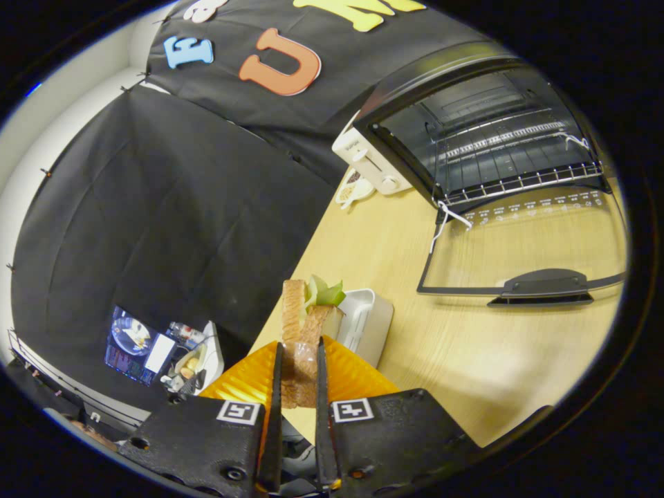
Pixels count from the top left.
> Depth ordering question: pixel (370, 251) in front of the small white dish seen at (353, 189) relative to the camera?
Yes
> I need the actual distance from the small white dish seen at (353, 189) to the wooden table seen at (472, 353), not the on-screen one. In cm, please.
48.7 centimeters
> what is distance between the screen seen at (137, 346) and pixel (483, 319)
In cm, please.
99.5 centimeters
> Find the distance between pixel (161, 122) and the white rectangular tray seen at (365, 326). In cm, please.
112.8 centimeters
> Where along the depth axis is the screen seen at (137, 346), counting from the camera in cm?
53.4 centimeters
> Tell me the distance between pixel (277, 321) and pixel (113, 333). In cm, please.
69.2 centimeters
> I'd like to know which is nearer the camera: pixel (161, 122) or the white rectangular tray seen at (365, 326).
The white rectangular tray seen at (365, 326)
